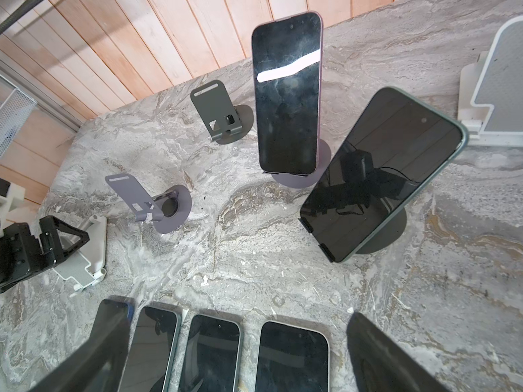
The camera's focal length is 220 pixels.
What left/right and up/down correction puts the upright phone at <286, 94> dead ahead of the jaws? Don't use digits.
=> Right by six centimetres, then up by seven centimetres.
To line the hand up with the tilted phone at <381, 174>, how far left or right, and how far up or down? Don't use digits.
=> Right by twelve centimetres, then up by two centimetres.
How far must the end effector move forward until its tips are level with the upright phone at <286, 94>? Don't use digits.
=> Twenty centimetres.
